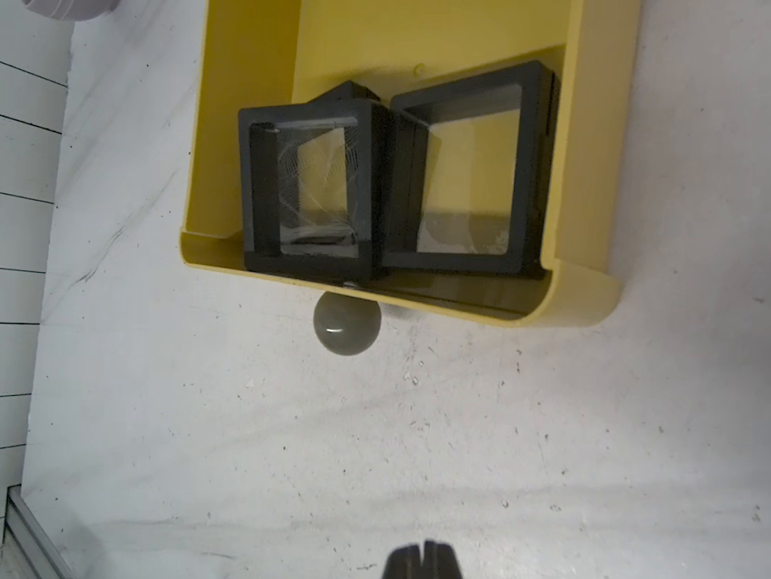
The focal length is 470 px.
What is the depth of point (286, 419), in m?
0.27
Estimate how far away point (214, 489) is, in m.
0.31
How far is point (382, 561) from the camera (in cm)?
21.9
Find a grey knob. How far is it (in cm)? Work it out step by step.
Position in the image: (346, 322)
Edges: (312, 318), (378, 332)
Size in pixels = sqrt((378 - 312)^2 + (332 - 318)^2) = 67 px
Real size: about 2.8 cm
Depth = focal length * real size / size in pixels = 470 * 2.8 / 67 = 19.6 cm
